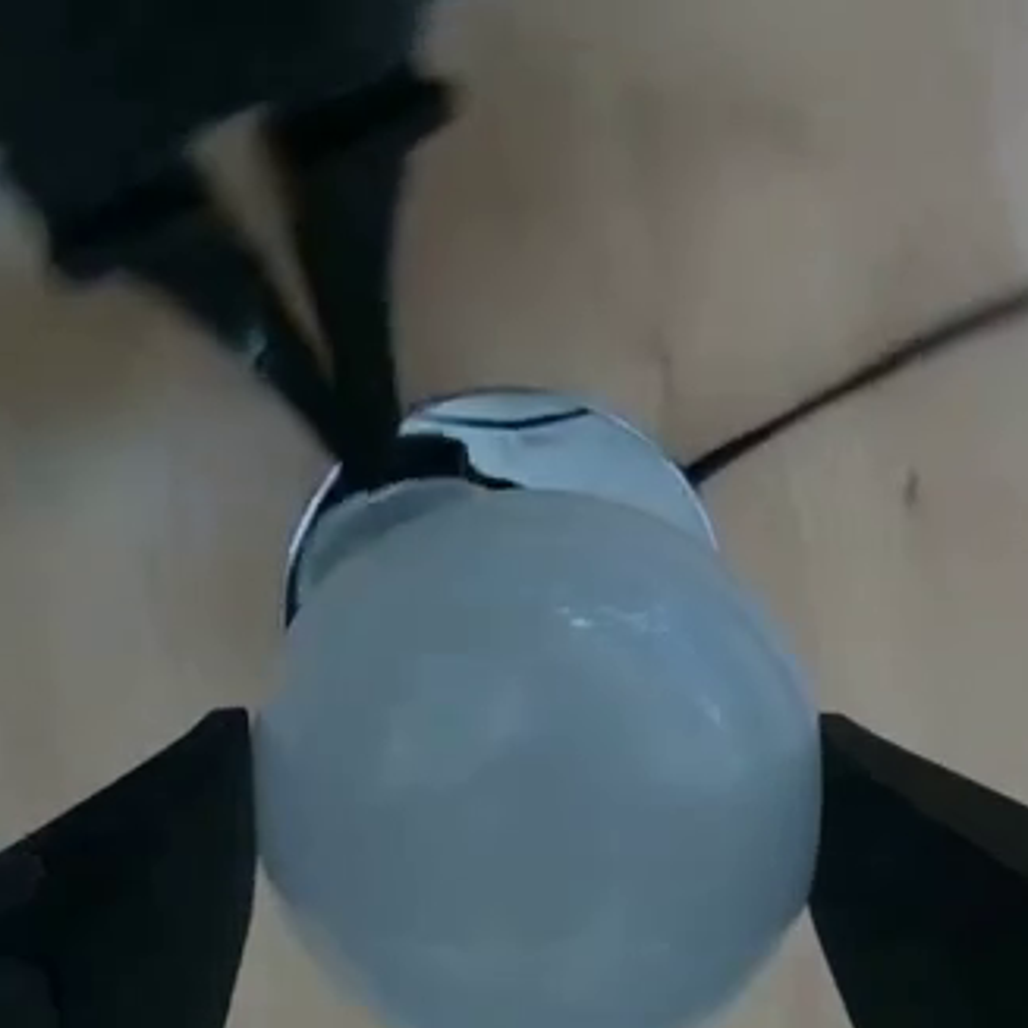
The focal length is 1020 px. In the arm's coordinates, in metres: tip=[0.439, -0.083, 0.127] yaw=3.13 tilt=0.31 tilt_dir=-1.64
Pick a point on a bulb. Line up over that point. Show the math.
Bulb: at (532, 784)
Where the gripper would land: (526, 744)
Gap right in the image: about -0.001 m
Gap up in the image: about -0.001 m
Image right, in the arm's axes = (cos(yaw), sin(yaw)) = (cos(3.13), sin(3.13)) = (-1.000, 0.012)
Image up, in the arm's axes = (-sin(yaw), cos(yaw)) = (-0.012, -1.000)
Move = gap right * image right + gap up * image up = -0.001 * (-1.000, 0.012) + (-0.001) * (-0.012, -1.000) = (0.001, 0.001) m
Goal = tip + move = (0.439, -0.083) + (0.001, 0.001) = (0.440, -0.082) m
Length of the move = sqrt(0.001^2 + 0.001^2) = 0.001 m
Lined up before moving (within 0.02 m)? 0.001 < 0.02, so yes
